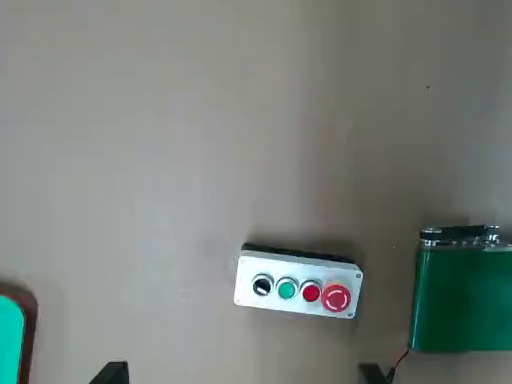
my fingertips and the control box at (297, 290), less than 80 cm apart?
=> Yes.
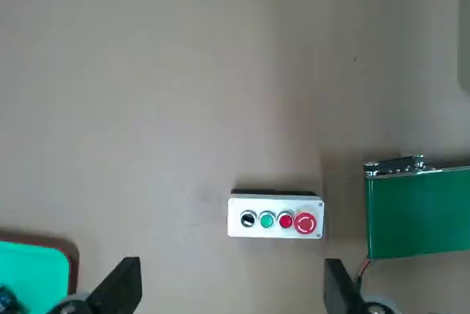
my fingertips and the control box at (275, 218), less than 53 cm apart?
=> Yes.
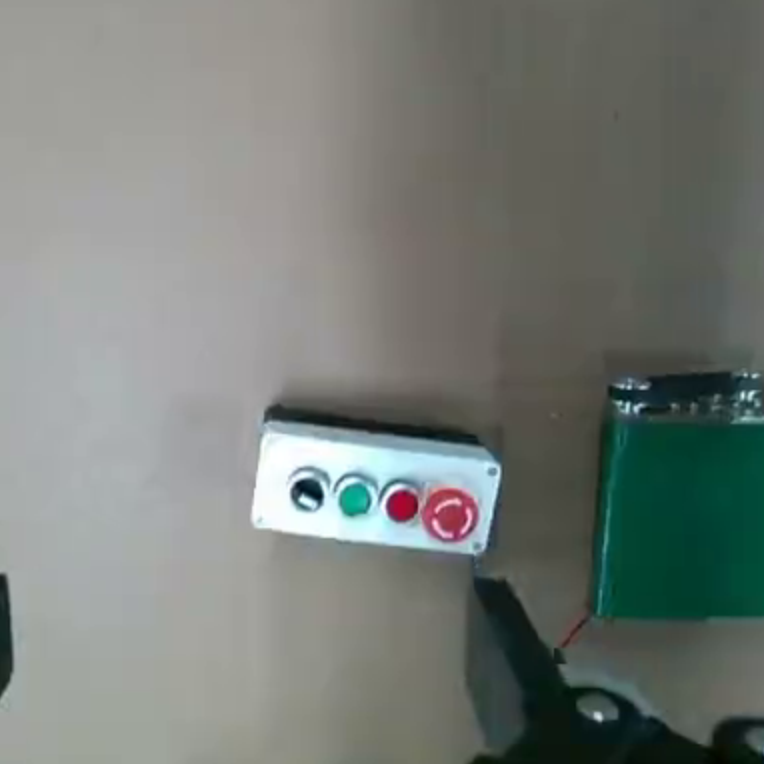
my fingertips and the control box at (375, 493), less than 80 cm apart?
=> Yes.
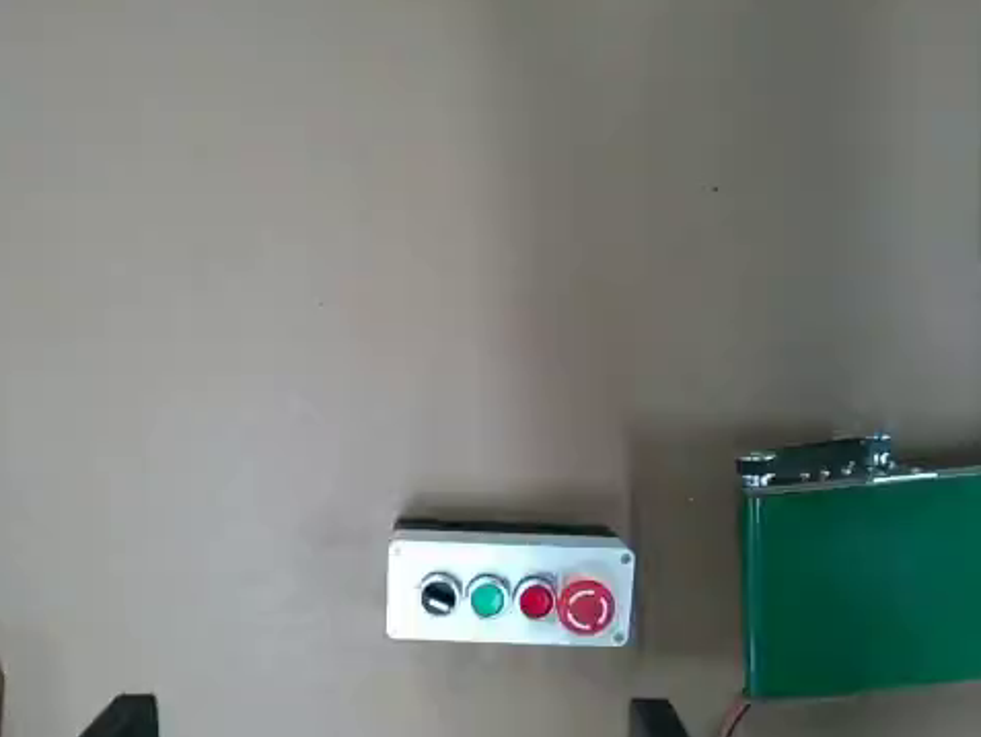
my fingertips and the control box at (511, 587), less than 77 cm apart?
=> Yes.
